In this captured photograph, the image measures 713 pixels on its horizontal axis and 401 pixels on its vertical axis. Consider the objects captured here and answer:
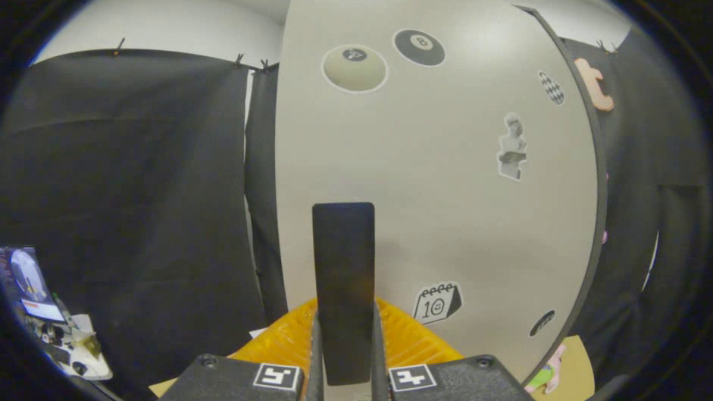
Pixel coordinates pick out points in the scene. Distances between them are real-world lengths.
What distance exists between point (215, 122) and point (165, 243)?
0.732 m

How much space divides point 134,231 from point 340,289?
3.721ft

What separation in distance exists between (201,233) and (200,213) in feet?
0.370

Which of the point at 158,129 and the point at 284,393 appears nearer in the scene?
the point at 284,393

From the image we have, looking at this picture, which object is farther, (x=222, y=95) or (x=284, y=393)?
(x=222, y=95)

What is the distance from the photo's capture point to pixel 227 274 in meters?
1.100

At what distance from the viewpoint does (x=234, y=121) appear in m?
1.163

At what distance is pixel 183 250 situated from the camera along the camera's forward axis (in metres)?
0.925

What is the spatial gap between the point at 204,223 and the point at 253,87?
89.2 cm

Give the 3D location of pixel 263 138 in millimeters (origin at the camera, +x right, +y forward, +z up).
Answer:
(-463, 1151, 363)

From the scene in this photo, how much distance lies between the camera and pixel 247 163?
3.889ft

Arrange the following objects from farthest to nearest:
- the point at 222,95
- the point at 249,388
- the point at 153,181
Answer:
the point at 222,95 > the point at 153,181 > the point at 249,388

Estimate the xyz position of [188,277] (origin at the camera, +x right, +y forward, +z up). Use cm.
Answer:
(-79.0, 92.0, -40.4)

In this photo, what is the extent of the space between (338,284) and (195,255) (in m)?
1.161

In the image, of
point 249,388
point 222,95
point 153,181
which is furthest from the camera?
point 222,95

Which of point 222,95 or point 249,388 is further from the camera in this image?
point 222,95

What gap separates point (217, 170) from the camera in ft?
3.603

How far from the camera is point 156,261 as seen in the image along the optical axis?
80.5 cm

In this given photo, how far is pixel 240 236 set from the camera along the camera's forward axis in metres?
1.186

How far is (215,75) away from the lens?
1034mm

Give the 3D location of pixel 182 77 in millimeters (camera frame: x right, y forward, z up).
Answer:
(-869, 880, 739)

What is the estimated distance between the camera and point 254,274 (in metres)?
1.228

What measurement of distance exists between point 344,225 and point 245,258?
4.174 feet
